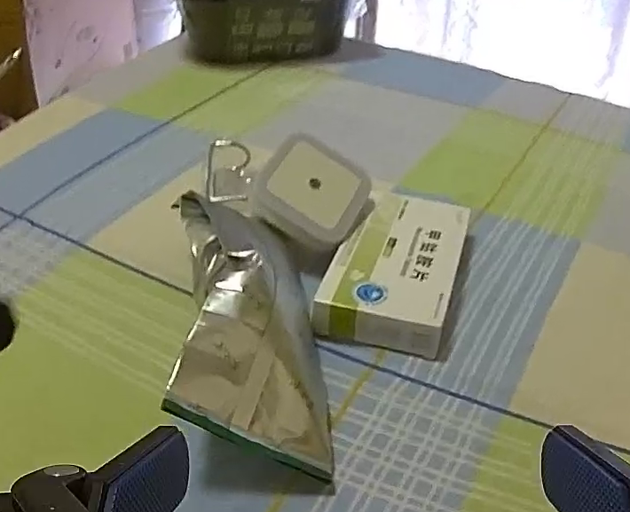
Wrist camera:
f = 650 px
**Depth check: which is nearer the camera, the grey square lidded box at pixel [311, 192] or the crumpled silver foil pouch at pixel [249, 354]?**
The crumpled silver foil pouch.

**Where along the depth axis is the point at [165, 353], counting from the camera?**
35.0 centimeters.

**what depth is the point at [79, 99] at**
60.3 centimeters.

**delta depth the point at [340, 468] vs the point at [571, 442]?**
17.5 centimeters.

